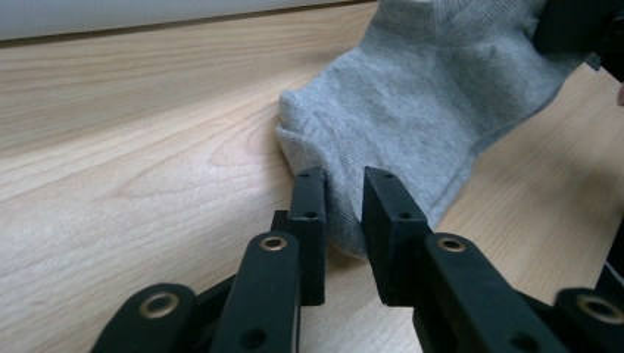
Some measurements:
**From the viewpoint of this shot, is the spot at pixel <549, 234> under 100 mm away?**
nope

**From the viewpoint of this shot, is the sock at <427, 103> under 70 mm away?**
nope

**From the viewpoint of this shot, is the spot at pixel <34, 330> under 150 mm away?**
yep

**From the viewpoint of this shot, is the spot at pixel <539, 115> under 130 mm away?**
nope

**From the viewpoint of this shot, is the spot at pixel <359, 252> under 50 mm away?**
nope

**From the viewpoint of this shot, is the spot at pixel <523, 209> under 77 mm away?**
nope

